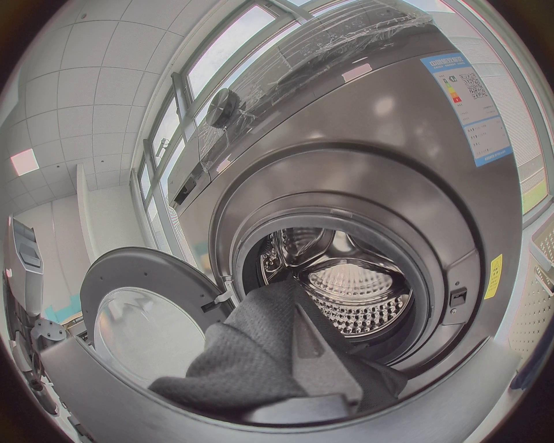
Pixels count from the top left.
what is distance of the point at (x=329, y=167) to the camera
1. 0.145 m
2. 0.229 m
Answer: 1.
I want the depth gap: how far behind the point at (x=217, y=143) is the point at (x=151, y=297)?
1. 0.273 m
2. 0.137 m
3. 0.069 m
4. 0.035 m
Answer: 4.
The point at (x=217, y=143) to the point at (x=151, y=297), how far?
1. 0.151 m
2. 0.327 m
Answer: 2.
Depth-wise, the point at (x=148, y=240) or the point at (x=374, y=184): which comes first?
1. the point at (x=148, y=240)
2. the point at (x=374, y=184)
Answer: 2.
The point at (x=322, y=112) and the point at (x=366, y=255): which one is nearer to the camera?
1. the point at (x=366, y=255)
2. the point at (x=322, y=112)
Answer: 2.
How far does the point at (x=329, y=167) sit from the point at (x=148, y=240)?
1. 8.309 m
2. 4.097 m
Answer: 2.
